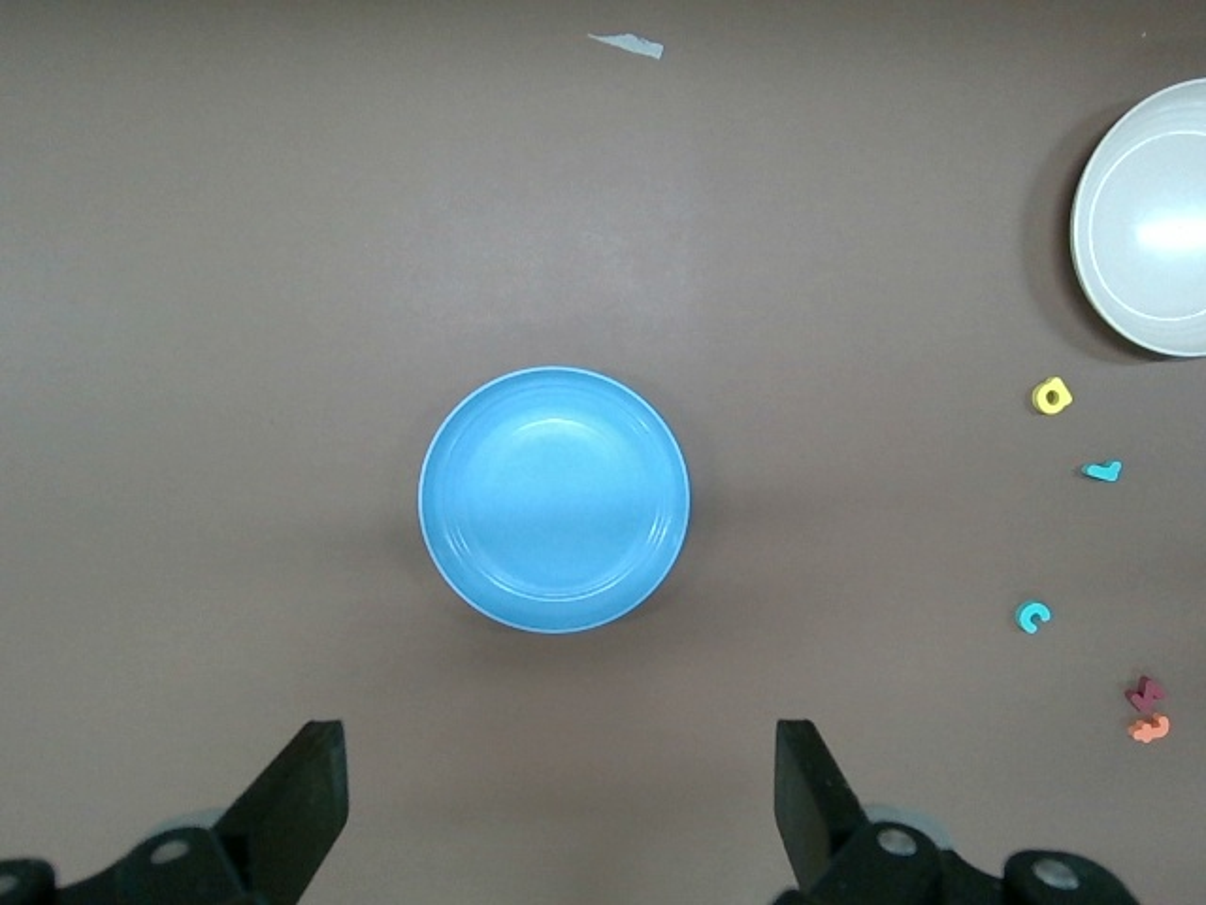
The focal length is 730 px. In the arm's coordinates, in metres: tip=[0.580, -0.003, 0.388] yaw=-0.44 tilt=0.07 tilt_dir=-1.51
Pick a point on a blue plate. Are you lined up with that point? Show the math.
Blue plate: pixel (554, 491)
Where the gripper would land: (578, 467)
Gap right in the image ≈ -0.018 m
Gap up in the image ≈ -0.017 m
Image right, in the arm's axes = (cos(yaw), sin(yaw)) = (cos(-0.44), sin(-0.44)) = (0.905, -0.426)
Image up, in the arm's axes = (-sin(yaw), cos(yaw)) = (0.426, 0.905)
Move = gap right · image right + gap up · image up = -0.018 · (0.905, -0.426) + (-0.017) · (0.426, 0.905) = (-0.024, -0.008) m
New position = tip + move = (0.580, -0.003) + (-0.024, -0.008) = (0.556, -0.011) m
Distance to move = √((-0.024)² + (-0.008)²) = 0.025 m
Lined up (within 0.02 m)? 0.025 ≥ 0.02, so no
